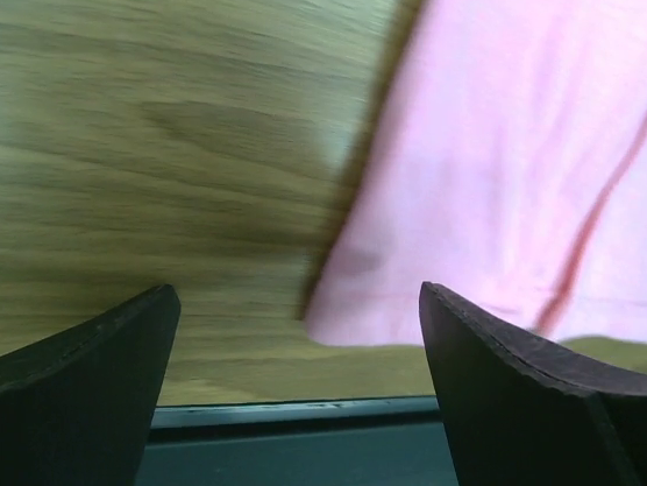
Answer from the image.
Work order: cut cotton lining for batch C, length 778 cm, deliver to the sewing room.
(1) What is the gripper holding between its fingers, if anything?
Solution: Nothing; it is open
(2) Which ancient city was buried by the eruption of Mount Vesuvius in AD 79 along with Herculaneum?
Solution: Pompeii
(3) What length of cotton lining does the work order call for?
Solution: The work order calls for 778 cm of cotton lining.
(4) Let me check the distance from pixel (480, 422) to the spot at (289, 446). Report lengths in metres. Digits only.
Solution: 0.125
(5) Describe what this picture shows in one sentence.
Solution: A pink piece of fabric with a darker pink line on it lies on a wood-grain surface, with two dark gripper fingers at the bottom of the view.
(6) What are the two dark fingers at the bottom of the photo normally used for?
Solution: They are used for grasping and picking things up.
